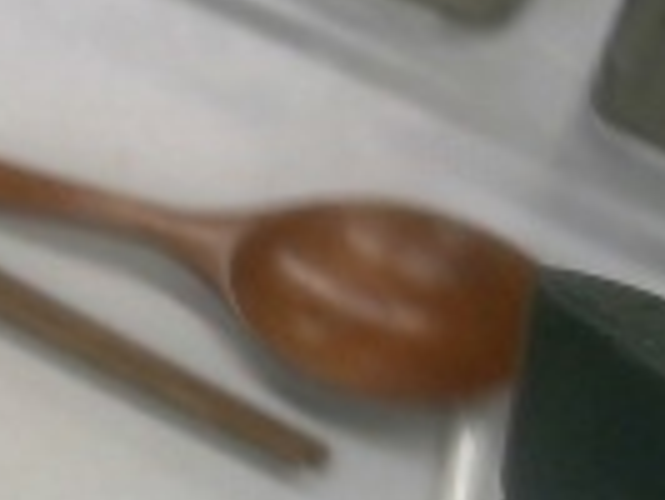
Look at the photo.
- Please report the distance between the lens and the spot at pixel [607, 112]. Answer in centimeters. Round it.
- approximately 25 centimeters
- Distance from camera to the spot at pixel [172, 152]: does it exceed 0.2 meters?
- yes
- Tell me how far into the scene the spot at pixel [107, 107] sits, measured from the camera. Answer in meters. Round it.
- approximately 0.26 meters
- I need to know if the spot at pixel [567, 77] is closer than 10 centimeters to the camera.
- no
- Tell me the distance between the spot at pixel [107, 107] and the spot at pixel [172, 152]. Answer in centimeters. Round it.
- approximately 2 centimeters
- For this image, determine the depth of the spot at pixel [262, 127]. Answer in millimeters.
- approximately 254 millimeters
